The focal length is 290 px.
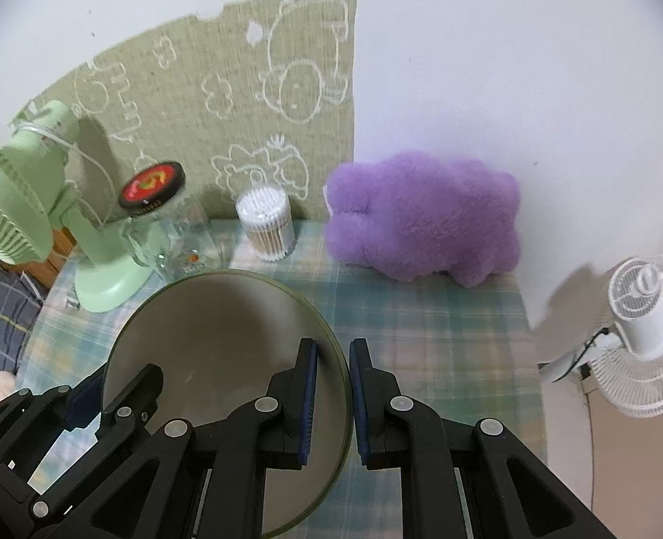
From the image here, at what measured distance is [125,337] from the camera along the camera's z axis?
0.399ft

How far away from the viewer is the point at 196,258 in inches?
10.71

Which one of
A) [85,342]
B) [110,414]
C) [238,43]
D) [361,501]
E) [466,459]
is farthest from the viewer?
[85,342]

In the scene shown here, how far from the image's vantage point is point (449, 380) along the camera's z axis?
0.243 meters

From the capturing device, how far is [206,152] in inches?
12.35

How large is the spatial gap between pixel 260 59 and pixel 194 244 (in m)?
0.195

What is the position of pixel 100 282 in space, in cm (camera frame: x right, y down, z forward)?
(-31.4, 1.7, 30.5)

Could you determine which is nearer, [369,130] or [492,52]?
[492,52]

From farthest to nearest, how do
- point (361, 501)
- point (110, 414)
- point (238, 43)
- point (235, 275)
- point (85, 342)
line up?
point (85, 342), point (238, 43), point (361, 501), point (235, 275), point (110, 414)

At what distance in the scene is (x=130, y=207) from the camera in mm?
208

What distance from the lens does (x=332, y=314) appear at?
29.3 cm

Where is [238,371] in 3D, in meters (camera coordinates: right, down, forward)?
(-0.053, 0.057, 0.152)

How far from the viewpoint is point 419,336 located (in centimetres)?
27.3

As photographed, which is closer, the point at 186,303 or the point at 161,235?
the point at 186,303

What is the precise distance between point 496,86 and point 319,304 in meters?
0.296

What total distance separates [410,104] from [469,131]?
2.85 inches

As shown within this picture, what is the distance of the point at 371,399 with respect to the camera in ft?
0.268

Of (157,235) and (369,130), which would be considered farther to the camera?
(369,130)

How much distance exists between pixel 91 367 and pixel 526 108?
0.579 metres

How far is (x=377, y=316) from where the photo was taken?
0.289 meters

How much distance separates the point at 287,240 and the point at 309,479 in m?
0.258

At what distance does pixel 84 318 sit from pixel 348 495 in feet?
1.275

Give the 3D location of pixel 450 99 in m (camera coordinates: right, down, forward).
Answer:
(0.120, -0.171, 0.240)
